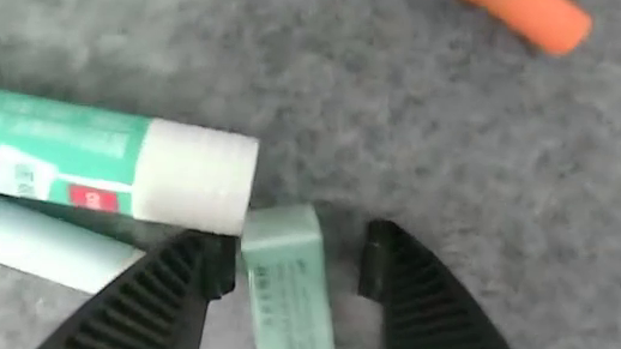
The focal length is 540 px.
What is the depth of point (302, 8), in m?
0.11
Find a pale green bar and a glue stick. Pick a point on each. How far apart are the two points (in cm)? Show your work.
Pale green bar: pixel (291, 335), depth ≈ 11.3 cm
Glue stick: pixel (66, 155), depth ≈ 10.5 cm
Gap across the image ≈ 5.8 cm
Depth gap = 11.3 - 10.5 = 0.8 cm
Total distance = √(gap across the image² + depth gap²) = √(5.8² + 0.8²) = 5.9 cm
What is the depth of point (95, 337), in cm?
9.0
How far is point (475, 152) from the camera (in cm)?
11.5
